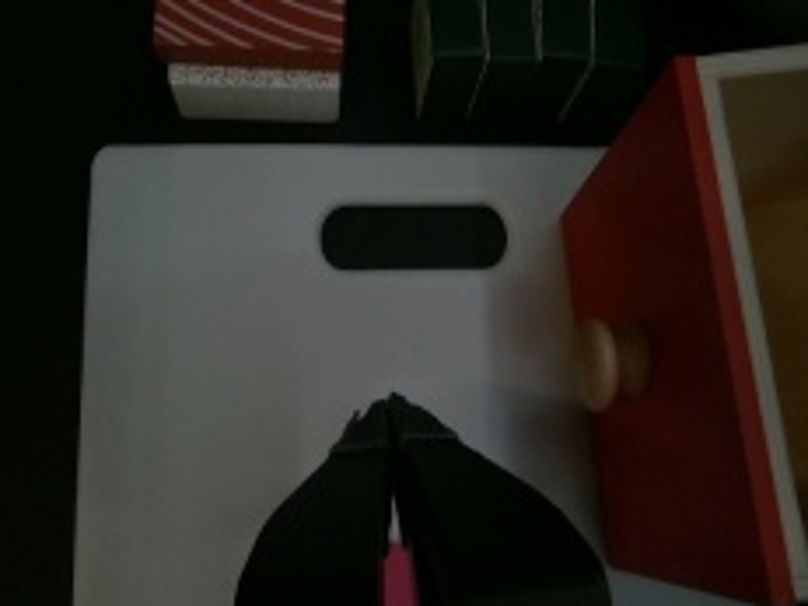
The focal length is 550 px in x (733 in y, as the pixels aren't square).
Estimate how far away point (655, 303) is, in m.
0.174
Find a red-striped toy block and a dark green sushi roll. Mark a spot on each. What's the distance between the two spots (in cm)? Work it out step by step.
Red-striped toy block: pixel (257, 22), depth ~ 21.3 cm
Dark green sushi roll: pixel (505, 22), depth ~ 21.5 cm
Gap across the image ~ 9.8 cm
Depth gap = 21.5 - 21.3 = 0.2 cm
Distance = sqrt(gap across the image**2 + depth gap**2) = sqrt(9.8**2 + 0.2**2) = 9.8 cm
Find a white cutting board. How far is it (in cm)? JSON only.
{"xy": [229, 373], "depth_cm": 22.1}
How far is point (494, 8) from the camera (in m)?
0.216
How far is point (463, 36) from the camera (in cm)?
21.3
